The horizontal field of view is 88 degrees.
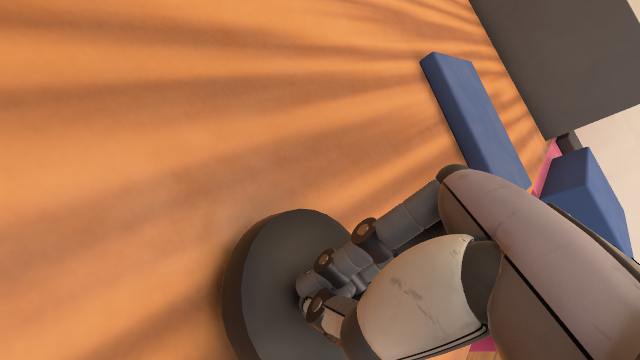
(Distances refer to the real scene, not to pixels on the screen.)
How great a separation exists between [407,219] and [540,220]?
0.164 feet

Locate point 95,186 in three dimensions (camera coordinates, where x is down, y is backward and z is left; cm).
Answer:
(0.3, -14.1, 9.6)

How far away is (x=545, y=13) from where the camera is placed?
0.75 metres

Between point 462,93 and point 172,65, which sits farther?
point 462,93

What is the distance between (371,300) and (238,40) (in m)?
0.21

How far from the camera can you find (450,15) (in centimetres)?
65.8

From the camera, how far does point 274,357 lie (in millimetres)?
136

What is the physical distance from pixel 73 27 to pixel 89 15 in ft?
0.04

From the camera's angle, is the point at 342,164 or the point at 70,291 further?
the point at 342,164

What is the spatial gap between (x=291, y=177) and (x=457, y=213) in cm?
13.9

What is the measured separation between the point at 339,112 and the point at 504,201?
21.0 cm

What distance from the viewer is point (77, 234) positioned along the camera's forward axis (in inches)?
5.17

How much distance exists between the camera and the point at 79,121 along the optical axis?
0.481ft

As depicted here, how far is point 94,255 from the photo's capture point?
0.13 m

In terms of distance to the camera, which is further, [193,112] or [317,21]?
[317,21]

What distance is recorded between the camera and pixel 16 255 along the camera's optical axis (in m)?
0.12

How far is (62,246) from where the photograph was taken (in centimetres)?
12.7

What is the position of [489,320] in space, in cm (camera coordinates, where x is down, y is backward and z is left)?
(2.8, -6.7, -3.4)

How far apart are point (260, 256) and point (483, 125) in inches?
16.07

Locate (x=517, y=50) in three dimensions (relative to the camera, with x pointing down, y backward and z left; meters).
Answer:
(-0.315, -0.807, -0.481)

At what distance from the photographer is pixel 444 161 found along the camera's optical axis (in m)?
0.39

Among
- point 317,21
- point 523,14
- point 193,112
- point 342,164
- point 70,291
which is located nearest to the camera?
point 70,291

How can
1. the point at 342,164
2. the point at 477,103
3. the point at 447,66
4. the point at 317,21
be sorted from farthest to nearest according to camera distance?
the point at 477,103 → the point at 447,66 → the point at 317,21 → the point at 342,164
